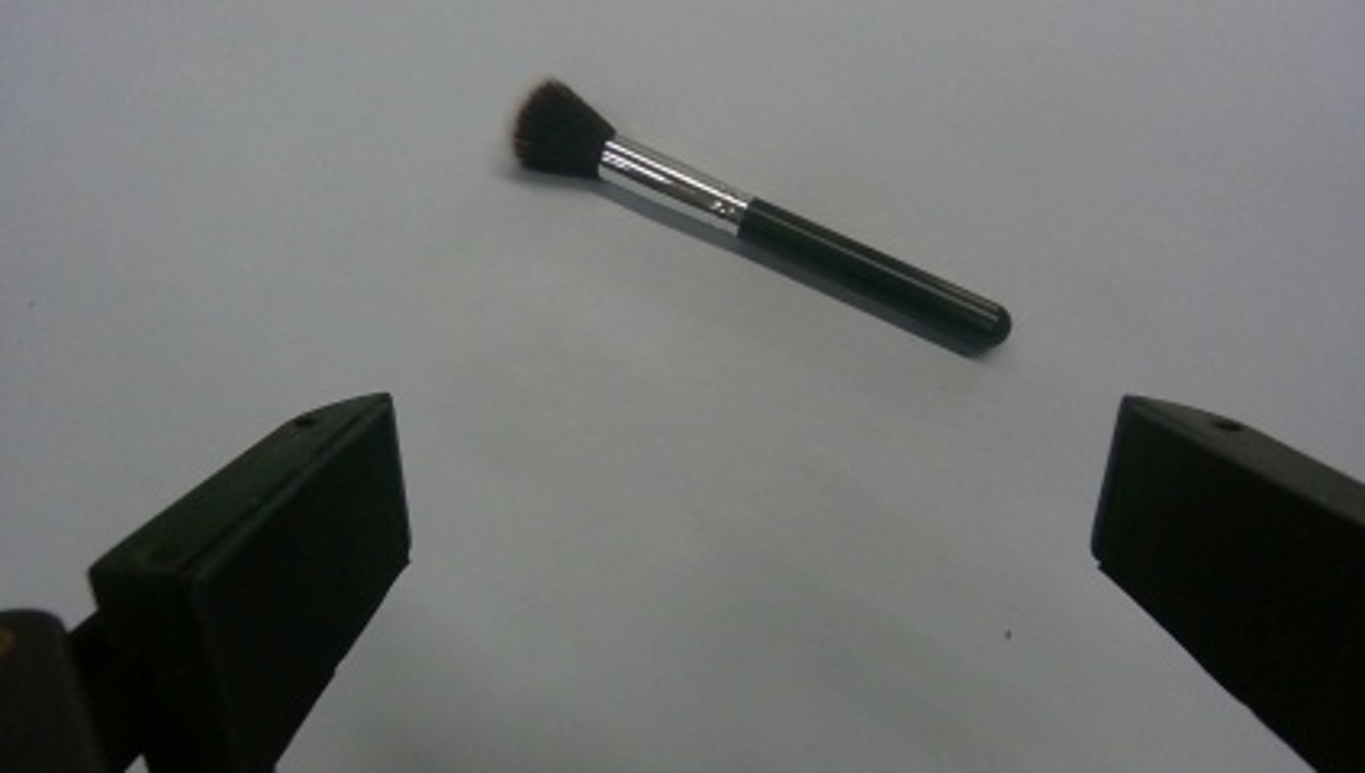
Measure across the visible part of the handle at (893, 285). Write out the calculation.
True span ≈ 7.4 cm
Edges: (745, 218), (1007, 336)
Apparent span = √((1007 - 745)² + (336 - 218)²) = 287 px
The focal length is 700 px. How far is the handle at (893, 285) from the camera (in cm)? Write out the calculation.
Distance from the camera = focal length · true span / apparent span = 700 · 7.4 / 287 = 18.0 cm
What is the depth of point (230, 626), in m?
0.059
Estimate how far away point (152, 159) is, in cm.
22.4
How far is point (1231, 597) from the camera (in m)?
0.074
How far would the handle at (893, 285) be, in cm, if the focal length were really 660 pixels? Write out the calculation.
Distance from the camera = focal length · true span / apparent span = 660 · 7.4 / 287 = 17.0 cm
